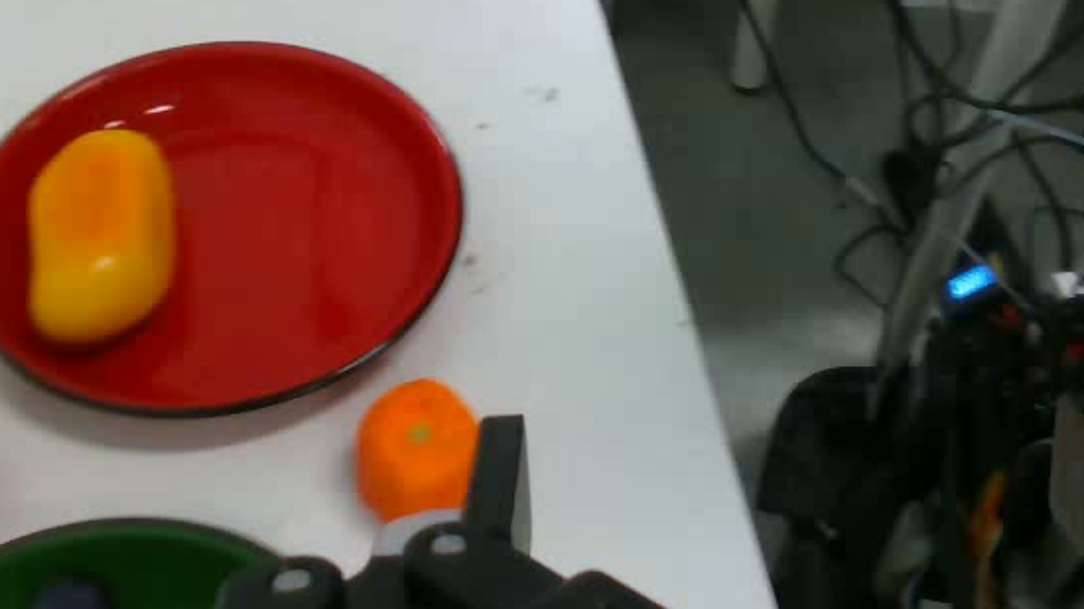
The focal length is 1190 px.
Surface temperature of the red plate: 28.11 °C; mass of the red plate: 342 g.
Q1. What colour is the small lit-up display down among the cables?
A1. Bright blue

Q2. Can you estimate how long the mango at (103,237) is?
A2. ~106 mm

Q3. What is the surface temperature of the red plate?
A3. 28.11 °C

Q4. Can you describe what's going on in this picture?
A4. A dark gripper reaches in from the bottom edge toward an orange fruit on a white table. Nearby are a red plate holding a yellow-orange object that looks like a fruit, and part of a green dish. Off to the right, the floor is cluttered with black cables and dark equipment.

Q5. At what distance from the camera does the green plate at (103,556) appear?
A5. ~493 mm

